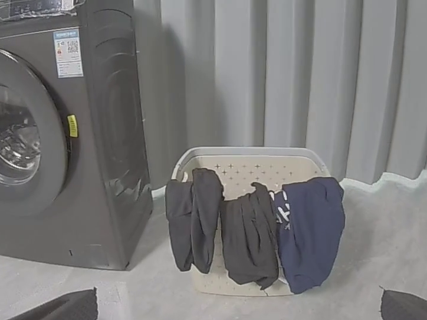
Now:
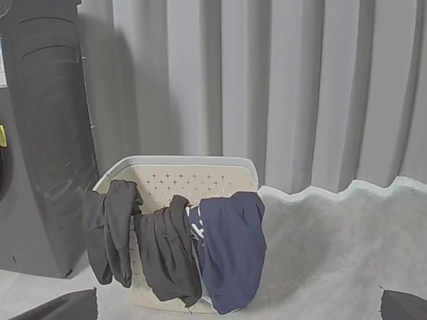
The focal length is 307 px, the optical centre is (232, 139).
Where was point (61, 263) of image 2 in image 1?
[120, 255]
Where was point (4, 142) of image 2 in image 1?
[74, 133]
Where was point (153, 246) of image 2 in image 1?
[239, 230]
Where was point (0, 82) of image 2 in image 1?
[76, 71]
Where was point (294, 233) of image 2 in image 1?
hidden
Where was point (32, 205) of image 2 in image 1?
[100, 197]
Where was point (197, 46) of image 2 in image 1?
[246, 44]
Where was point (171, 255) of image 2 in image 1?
[257, 238]
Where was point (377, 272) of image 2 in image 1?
[419, 255]
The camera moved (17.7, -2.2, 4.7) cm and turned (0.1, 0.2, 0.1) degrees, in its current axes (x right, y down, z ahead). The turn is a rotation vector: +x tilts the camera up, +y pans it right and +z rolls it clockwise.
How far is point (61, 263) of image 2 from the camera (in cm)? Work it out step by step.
Match in image 1: (120, 255)
Lens distortion: too large to triangulate
Depth by eye ≈ 79.7 cm
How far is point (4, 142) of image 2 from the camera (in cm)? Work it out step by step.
Match in image 1: (74, 133)
Lens distortion: too large to triangulate
Depth by eye ≈ 65.1 cm
